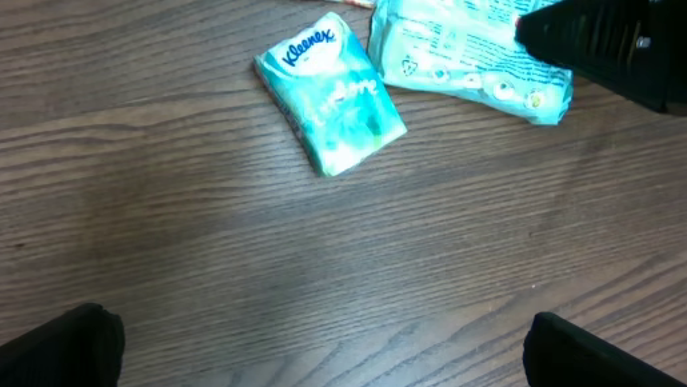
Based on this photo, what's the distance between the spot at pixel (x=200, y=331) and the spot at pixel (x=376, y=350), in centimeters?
10.7 cm
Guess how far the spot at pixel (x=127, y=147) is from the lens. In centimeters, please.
22.9 cm
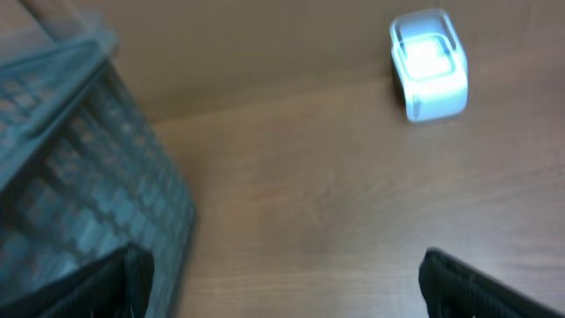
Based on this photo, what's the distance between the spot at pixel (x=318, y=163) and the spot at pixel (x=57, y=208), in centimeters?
32.7 cm
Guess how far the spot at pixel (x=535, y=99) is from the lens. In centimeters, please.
41.3 cm
